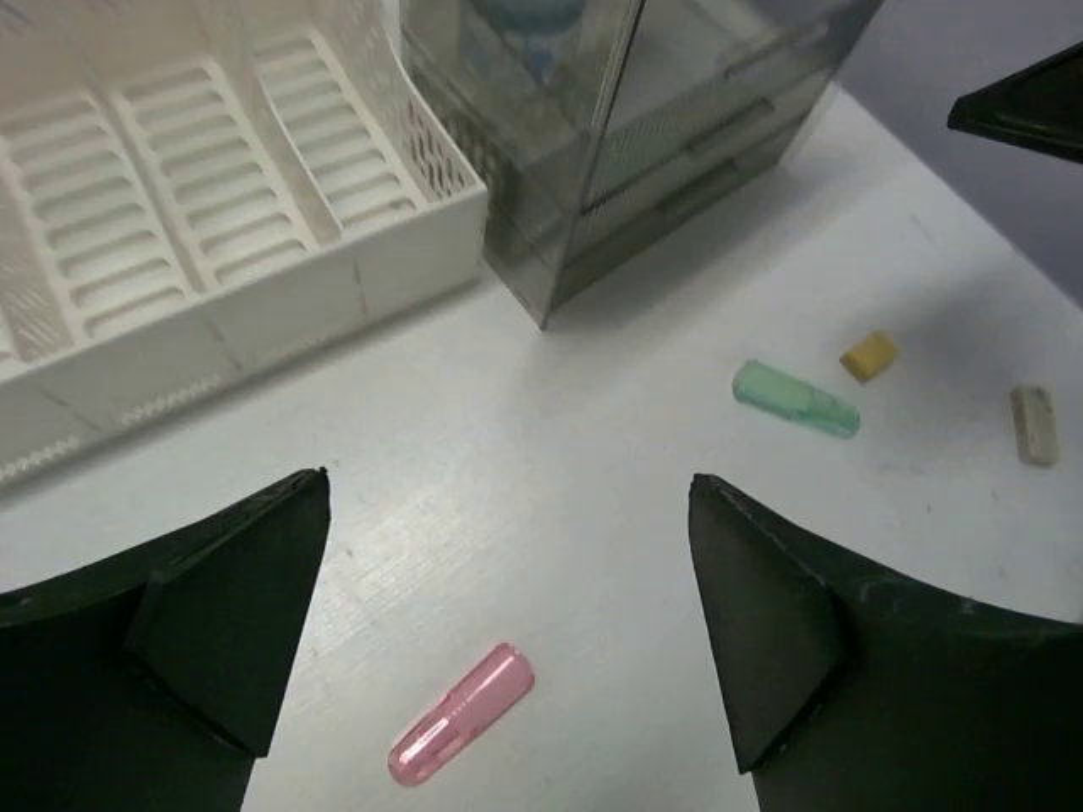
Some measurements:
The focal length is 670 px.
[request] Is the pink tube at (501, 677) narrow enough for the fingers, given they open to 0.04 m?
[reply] Yes
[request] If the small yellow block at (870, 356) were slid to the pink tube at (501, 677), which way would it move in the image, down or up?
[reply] Down
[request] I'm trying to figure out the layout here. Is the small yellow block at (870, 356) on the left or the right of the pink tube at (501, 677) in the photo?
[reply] Right
